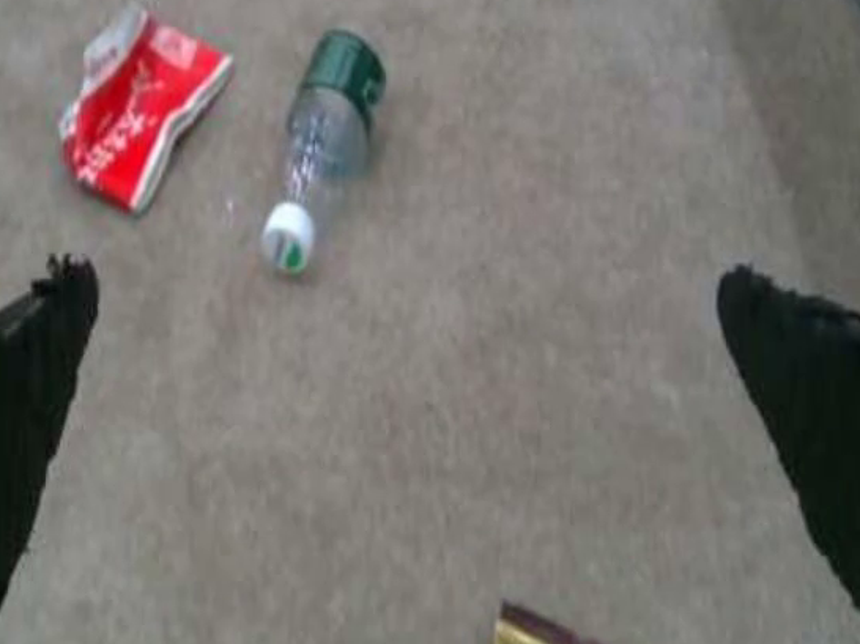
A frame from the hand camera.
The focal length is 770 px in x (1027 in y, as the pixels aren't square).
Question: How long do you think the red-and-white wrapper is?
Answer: about 14.9 centimeters

